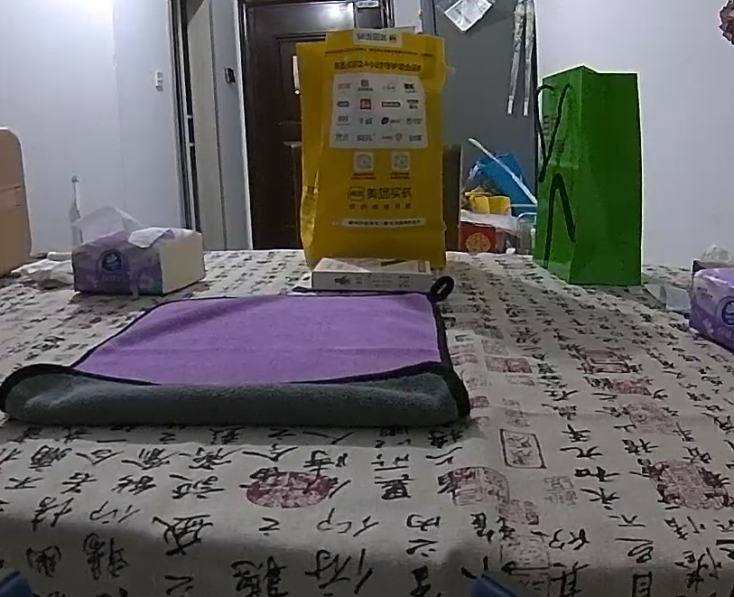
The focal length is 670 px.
<question>Which of the two, the point at (x=599, y=49) or the point at (x=141, y=38), is further from the camera?</question>
<answer>the point at (x=141, y=38)</answer>
<question>Is it the case that the point at (x=571, y=375) is closer to the camera than the point at (x=134, y=488)? (yes/no)</question>
<answer>no</answer>
<question>the point at (x=656, y=191) further than 0.68 m from cam
(yes/no)</question>
<answer>yes</answer>
<question>Please report the distance between the lens and the point at (x=316, y=125).</question>
<answer>approx. 0.86 m</answer>
